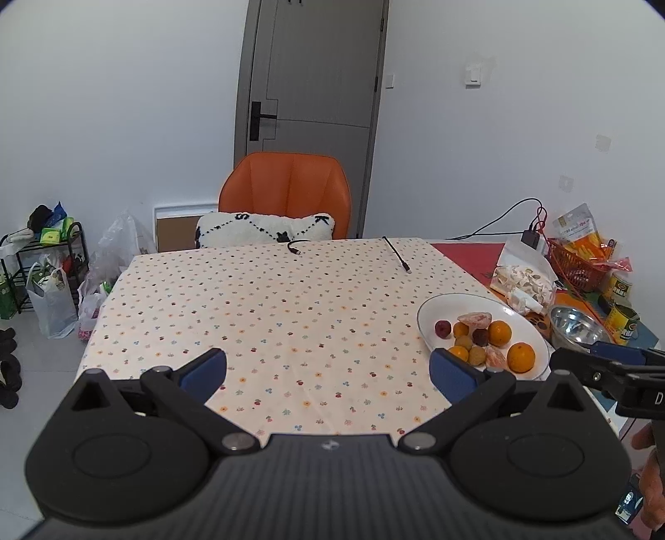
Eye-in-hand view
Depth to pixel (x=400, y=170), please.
Seen from the camera, pixel (x=400, y=170) lies at a depth of 167.3 centimetres.
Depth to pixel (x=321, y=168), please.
Seen from the camera, pixel (x=321, y=168) lies at a depth of 108.8 centimetres.
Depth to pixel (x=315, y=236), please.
Seen from the camera, pixel (x=315, y=236) lies at a depth of 102.4 centimetres.
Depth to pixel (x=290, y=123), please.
Seen from the camera, pixel (x=290, y=123) lies at a depth of 167.7 centimetres.
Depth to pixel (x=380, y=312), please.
Seen from the camera, pixel (x=380, y=312) lies at a depth of 48.7 centimetres.
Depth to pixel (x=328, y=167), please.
Seen from the camera, pixel (x=328, y=167) lies at a depth of 108.3 centimetres.
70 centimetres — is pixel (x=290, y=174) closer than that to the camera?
no
